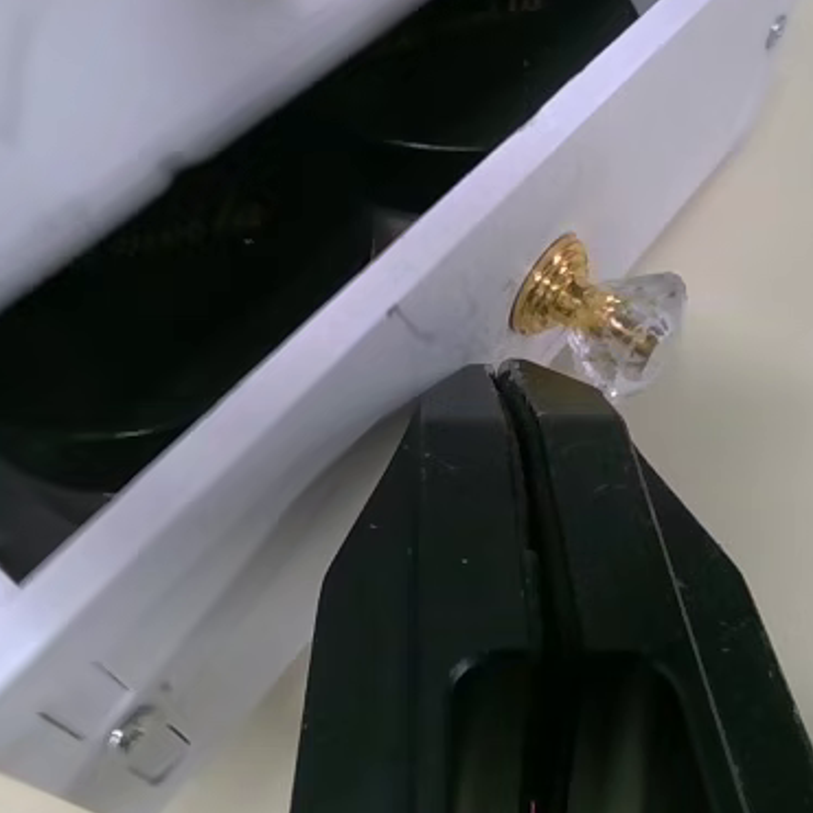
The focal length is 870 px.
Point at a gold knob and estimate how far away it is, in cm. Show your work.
Position in the image: (621, 321)
Edges: (527, 278), (660, 345)
Apparent size = √((660 − 527)² + (345 − 278)²) = 149 px
Real size ≈ 1.7 cm
Distance = focal length × real size ÷ apparent size = 870 × 1.7 ÷ 149 = 9.9 cm
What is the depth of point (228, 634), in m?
0.084
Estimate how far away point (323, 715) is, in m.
0.056
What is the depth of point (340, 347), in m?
0.074
